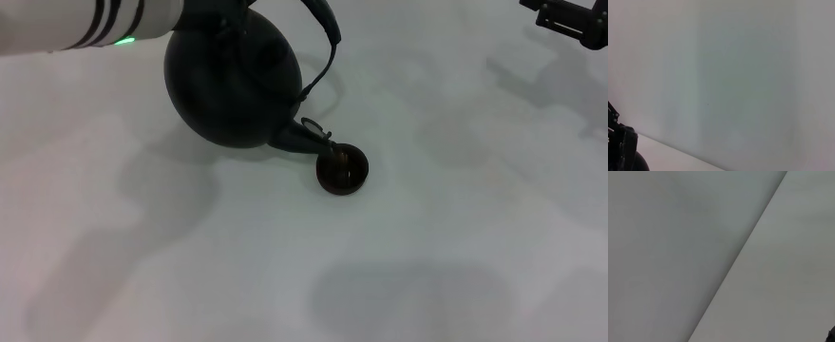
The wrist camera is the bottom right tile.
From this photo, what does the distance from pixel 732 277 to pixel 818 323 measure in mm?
135

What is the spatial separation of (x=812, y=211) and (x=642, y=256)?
9.19 inches

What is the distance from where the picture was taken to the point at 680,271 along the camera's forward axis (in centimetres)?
44.6

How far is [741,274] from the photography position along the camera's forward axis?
0.48 m

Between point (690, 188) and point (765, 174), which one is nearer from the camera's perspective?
point (690, 188)

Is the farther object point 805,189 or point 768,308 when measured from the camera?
point 805,189

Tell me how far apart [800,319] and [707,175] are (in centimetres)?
20.2

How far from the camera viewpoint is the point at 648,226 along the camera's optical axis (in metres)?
0.40

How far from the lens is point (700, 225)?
45.4cm

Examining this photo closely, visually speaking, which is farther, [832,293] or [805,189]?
[805,189]

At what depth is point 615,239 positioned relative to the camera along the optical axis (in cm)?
36.9

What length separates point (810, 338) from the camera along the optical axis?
0.39 meters

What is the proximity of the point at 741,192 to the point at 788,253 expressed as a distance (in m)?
0.11

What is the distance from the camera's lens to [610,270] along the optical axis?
14.70 inches

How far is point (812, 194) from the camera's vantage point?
503 mm

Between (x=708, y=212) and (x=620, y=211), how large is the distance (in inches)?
4.98

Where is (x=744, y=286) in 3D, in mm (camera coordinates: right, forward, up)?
(29, 470, -39)

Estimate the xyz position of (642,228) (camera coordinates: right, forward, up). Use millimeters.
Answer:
(-85, 391, 31)

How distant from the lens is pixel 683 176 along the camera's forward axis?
417mm

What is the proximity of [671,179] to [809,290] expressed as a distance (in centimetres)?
20.2

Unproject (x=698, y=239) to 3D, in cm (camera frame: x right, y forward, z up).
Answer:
(-3.0, 45.6, 2.2)
